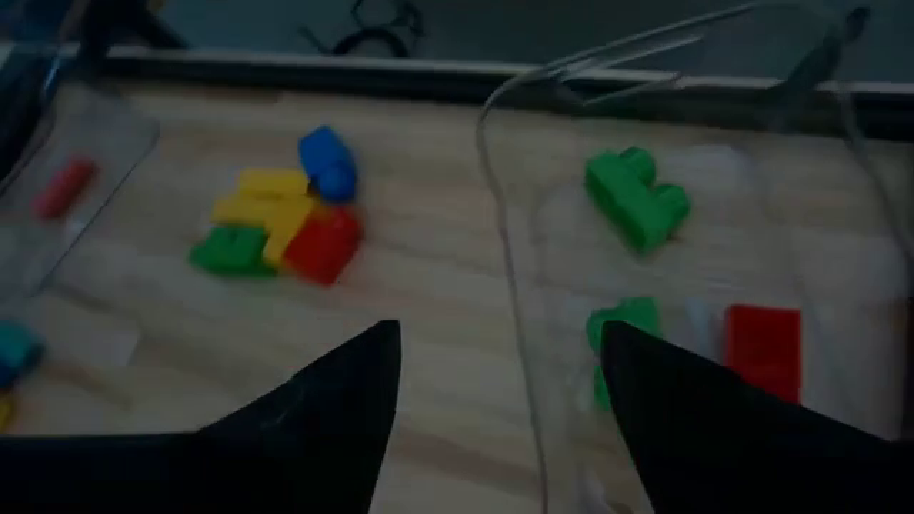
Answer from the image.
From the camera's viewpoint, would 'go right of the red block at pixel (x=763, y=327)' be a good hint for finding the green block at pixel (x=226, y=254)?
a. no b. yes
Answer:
a
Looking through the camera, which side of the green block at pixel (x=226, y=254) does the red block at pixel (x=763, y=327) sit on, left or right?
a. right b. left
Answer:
a
